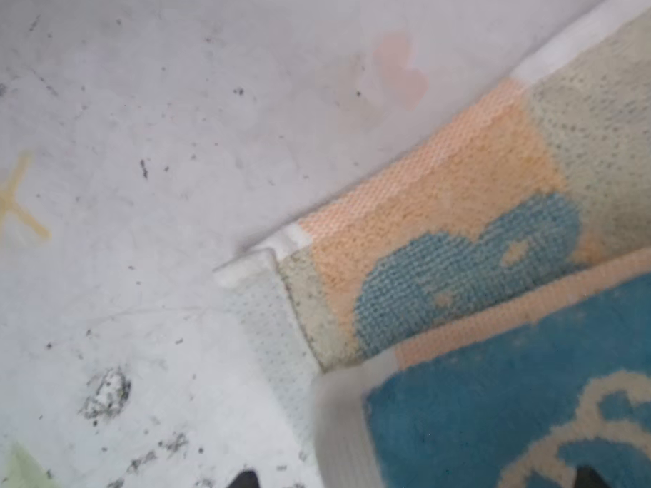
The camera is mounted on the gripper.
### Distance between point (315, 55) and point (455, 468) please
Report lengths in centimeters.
10 cm or so.

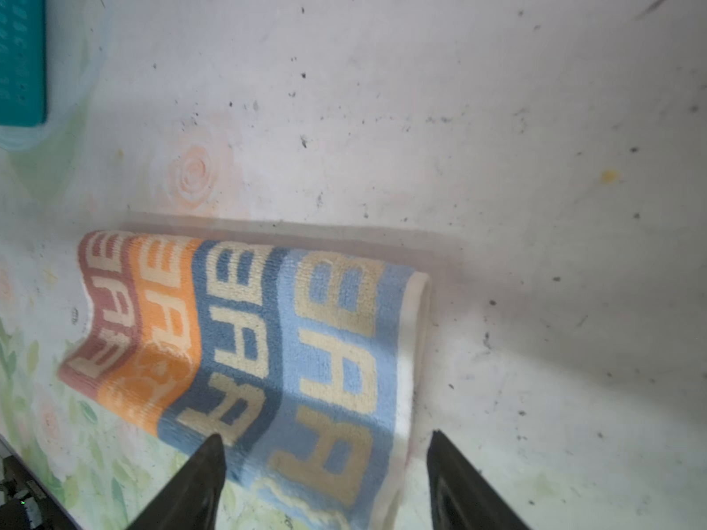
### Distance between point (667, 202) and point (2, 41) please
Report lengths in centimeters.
43 cm or so.

